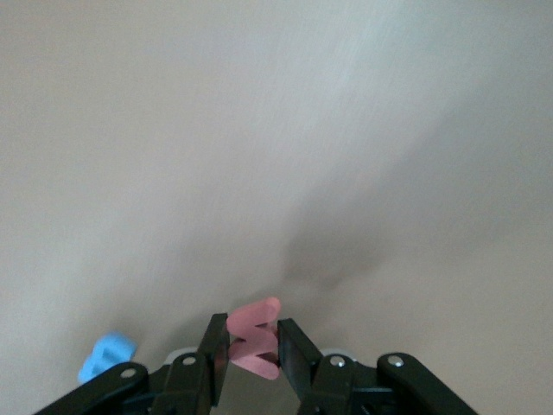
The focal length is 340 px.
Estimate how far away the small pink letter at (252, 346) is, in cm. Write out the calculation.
Physical span ≈ 3.3 cm
Endpoints: (252, 372), (253, 302)
Span in pixels = √((253 - 252)² + (372 - 302)²) = 70 px
Distance = focal length · physical span / span in pixels = 340 · 3.3 / 70 = 16.0 cm
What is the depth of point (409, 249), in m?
0.208
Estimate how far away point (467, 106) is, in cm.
19.8
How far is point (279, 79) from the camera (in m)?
0.202
